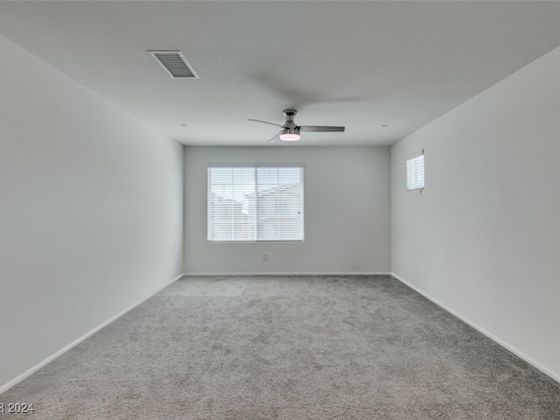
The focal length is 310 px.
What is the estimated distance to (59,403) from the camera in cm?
213

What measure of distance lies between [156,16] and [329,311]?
11.2 feet

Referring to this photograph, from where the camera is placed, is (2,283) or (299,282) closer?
(2,283)

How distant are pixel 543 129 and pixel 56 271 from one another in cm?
421

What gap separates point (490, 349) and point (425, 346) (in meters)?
0.56

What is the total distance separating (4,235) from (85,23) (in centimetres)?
156

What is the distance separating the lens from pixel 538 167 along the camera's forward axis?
2.39 meters

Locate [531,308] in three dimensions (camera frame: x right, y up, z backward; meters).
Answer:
(2.07, -0.81, -2.45)

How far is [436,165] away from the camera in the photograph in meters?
4.12

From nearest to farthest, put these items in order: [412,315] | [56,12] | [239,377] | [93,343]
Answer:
[56,12]
[239,377]
[93,343]
[412,315]

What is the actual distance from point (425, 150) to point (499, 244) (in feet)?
6.54

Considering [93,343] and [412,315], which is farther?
[412,315]

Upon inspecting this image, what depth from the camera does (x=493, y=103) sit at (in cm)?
293

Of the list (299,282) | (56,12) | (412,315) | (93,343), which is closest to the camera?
(56,12)

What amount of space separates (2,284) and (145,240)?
7.30 ft

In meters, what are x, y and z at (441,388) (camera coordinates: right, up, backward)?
(1.15, -1.28, -2.16)

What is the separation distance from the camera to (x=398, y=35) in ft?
6.84

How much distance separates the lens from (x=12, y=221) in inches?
92.6

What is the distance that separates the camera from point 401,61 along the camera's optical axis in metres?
2.46

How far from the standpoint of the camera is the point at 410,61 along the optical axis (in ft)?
8.05

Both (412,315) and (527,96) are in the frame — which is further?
(412,315)

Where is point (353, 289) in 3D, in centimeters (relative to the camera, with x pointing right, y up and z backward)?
(118, -126, -488)

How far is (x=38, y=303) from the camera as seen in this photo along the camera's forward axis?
8.51 feet
